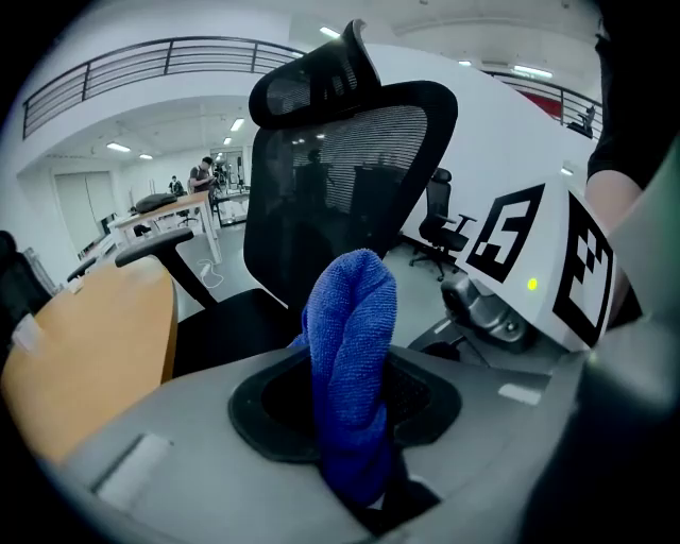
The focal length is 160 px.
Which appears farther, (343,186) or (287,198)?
(287,198)

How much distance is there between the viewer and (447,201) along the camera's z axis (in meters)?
1.71

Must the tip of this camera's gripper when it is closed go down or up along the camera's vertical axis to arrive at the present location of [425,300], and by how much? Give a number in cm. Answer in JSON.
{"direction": "down", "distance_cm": 25.6}

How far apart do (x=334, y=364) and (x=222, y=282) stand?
173.7 cm

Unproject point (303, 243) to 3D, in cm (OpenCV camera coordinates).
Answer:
(-8.0, -4.8, 31.9)

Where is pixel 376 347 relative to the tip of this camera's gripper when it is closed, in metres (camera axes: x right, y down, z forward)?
(0.008, -0.015, -0.040)

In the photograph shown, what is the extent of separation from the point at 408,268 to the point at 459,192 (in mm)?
1179

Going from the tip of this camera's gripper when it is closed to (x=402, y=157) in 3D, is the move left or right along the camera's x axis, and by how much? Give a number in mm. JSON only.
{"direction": "right", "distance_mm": 72}

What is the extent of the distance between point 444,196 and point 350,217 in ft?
6.66

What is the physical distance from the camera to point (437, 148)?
155 millimetres

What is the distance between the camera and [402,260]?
1.95 m

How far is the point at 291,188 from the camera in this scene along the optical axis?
31.4 centimetres

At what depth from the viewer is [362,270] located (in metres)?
0.08

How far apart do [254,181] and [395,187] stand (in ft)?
1.34

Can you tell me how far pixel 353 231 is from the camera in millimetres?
245

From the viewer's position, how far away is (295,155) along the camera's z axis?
29.2cm

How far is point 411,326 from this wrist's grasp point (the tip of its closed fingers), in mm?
1245

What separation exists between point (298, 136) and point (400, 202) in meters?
0.27

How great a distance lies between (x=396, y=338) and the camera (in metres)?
1.07

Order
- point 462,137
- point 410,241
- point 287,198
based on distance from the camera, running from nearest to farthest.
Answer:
point 287,198
point 462,137
point 410,241

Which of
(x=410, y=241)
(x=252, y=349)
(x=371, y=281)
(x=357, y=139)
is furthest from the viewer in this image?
(x=410, y=241)

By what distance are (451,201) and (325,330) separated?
2.37 m

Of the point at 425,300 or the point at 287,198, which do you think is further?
the point at 425,300

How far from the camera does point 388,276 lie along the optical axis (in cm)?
8.4

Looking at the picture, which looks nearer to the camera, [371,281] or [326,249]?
[371,281]

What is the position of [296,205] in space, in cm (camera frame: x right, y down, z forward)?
(-9.4, -12.7, 31.1)

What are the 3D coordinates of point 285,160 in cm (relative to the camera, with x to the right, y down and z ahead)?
(-13.0, -24.2, 31.4)
